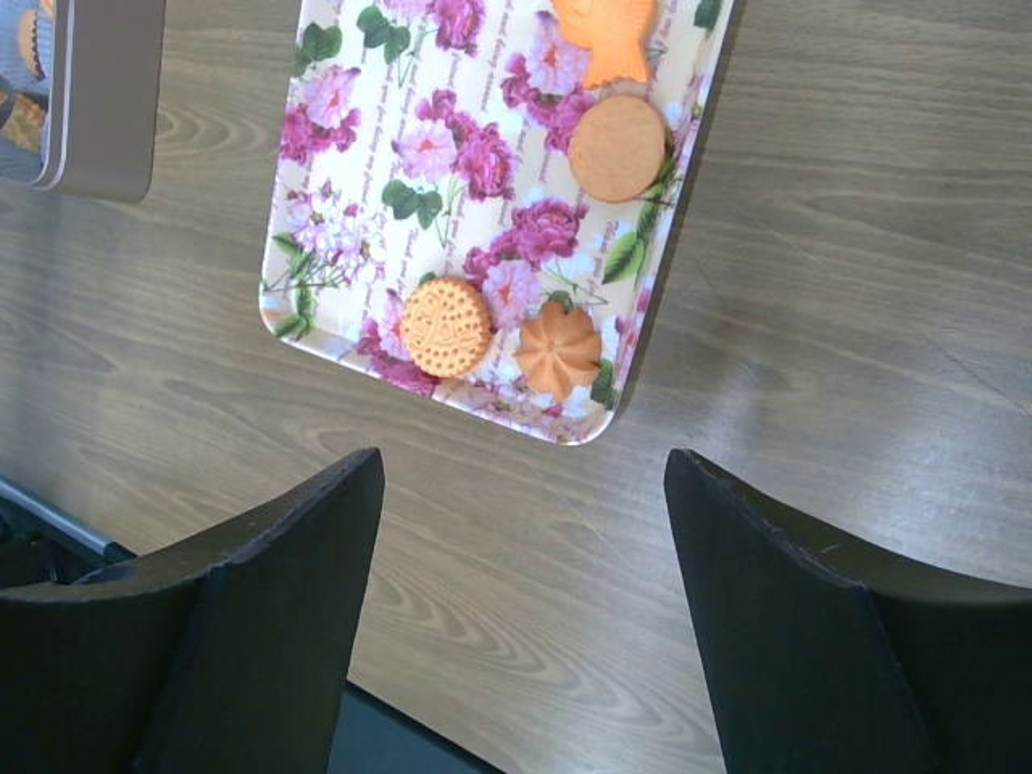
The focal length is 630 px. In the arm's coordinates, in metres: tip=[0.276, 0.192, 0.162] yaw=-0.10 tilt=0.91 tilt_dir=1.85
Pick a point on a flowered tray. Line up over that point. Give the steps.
Flowered tray: at (436, 112)
Spot straight below the gripper: (661, 409)
Offset right in the image ≈ -0.108 m
Offset up in the image ≈ 0.143 m
Image right, in the arm's axes = (cos(yaw), sin(yaw)) = (cos(-0.10), sin(-0.10)) = (0.995, -0.100)
Image up, in the arm's axes = (-sin(yaw), cos(yaw)) = (0.100, 0.995)
Move = offset right · image right + offset up · image up = -0.108 · (0.995, -0.100) + 0.143 · (0.100, 0.995) = (-0.093, 0.153) m
Goal = tip + move = (0.276, 0.192) + (-0.093, 0.153) = (0.183, 0.345) m
Length of the move = √((-0.093)² + 0.153²) = 0.179 m
Lined up to begin with (within 0.02 m)? 0.179 ≥ 0.02, so no
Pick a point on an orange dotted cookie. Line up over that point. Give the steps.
Orange dotted cookie: at (618, 144)
Spot straight below the gripper: (661, 409)
Offset right in the image ≈ -0.014 m
Offset up in the image ≈ 0.112 m
Image right, in the arm's axes = (cos(yaw), sin(yaw)) = (cos(-0.10), sin(-0.10)) = (0.995, -0.100)
Image up, in the arm's axes = (-sin(yaw), cos(yaw)) = (0.100, 0.995)
Move = offset right · image right + offset up · image up = -0.014 · (0.995, -0.100) + 0.112 · (0.100, 0.995) = (-0.003, 0.113) m
Goal = tip + move = (0.276, 0.192) + (-0.003, 0.113) = (0.273, 0.305) m
Length of the move = √((-0.003)² + 0.113²) = 0.113 m
Lined up to begin with (within 0.02 m)? 0.113 ≥ 0.02, so no
